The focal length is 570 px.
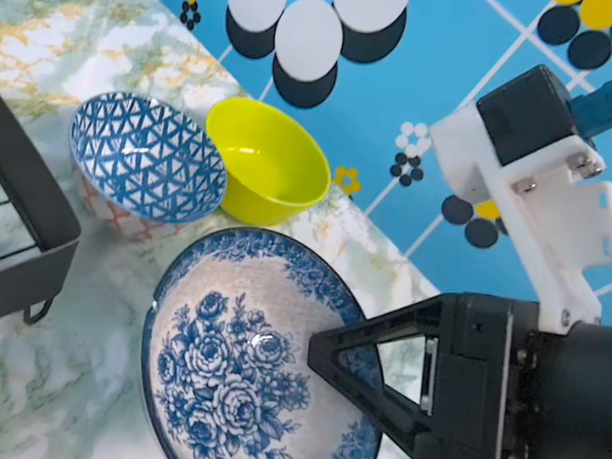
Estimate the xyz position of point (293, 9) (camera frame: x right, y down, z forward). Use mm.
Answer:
(-21, -214, 628)

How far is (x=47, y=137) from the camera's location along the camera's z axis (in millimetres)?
415

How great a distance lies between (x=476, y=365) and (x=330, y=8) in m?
0.469

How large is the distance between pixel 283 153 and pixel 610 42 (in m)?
0.245

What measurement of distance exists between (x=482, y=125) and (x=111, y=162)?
269mm

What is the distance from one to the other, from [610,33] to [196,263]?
39.7 centimetres

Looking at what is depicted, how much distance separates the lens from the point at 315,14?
619 mm

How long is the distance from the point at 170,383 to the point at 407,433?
0.096 m

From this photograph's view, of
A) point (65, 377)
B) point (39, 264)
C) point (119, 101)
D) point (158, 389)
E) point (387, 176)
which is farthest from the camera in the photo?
point (387, 176)

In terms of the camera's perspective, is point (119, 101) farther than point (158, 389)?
Yes

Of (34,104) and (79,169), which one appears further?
(34,104)

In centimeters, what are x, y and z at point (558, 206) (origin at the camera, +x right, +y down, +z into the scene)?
(8.6, -0.7, 24.6)

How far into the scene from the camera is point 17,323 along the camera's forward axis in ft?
1.012

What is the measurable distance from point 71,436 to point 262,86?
0.467 metres

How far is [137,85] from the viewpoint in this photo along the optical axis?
520 millimetres

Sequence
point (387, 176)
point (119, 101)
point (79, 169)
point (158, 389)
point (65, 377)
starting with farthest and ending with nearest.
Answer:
1. point (387, 176)
2. point (119, 101)
3. point (79, 169)
4. point (65, 377)
5. point (158, 389)

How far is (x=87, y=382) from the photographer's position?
314mm

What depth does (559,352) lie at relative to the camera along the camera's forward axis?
0.222 metres

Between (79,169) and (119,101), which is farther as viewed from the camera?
(119,101)

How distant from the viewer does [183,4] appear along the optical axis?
2.253 feet

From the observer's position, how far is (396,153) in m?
0.621

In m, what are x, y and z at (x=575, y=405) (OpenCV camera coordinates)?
(0.079, 0.053, 0.211)

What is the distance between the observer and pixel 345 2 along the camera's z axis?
59.9 cm
